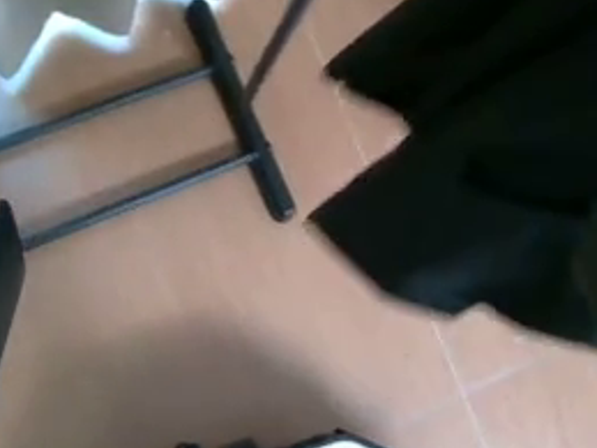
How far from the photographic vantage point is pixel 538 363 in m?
1.33

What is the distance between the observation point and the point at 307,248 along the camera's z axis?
126.6 centimetres

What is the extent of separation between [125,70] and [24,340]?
471mm

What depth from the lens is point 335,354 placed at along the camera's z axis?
1.24m

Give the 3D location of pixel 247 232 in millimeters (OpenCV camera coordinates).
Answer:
(-86, 14, 1245)

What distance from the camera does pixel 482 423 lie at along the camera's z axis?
4.198ft

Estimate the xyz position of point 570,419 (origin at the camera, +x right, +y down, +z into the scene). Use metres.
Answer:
(0.471, 0.340, 1.320)

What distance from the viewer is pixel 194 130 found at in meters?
1.26

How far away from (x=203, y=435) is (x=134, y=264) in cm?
29.1

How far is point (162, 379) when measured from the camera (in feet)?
3.80

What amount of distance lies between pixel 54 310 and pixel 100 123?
314 mm

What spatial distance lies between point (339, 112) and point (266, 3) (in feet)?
0.76

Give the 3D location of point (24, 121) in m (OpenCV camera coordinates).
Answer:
(-0.443, -0.165, 1.190)

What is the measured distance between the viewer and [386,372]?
125.6 centimetres

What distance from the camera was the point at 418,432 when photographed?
1.25 meters

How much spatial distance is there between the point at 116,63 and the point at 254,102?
24.1 centimetres

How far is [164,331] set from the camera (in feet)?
3.86

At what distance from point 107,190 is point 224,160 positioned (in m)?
0.20
